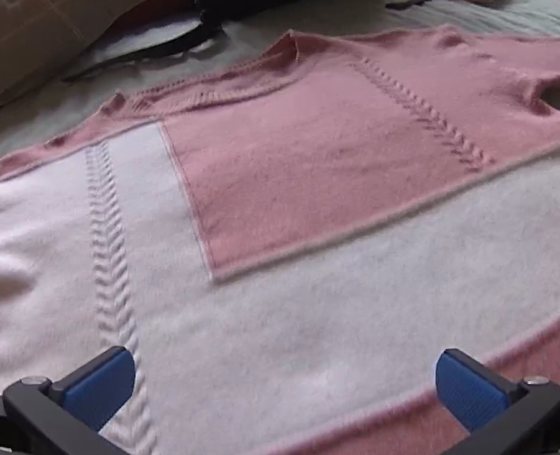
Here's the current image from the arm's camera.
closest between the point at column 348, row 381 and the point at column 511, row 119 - the point at column 348, row 381
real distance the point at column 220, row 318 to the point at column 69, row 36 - 52 centimetres
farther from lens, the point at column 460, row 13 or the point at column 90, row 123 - the point at column 460, row 13
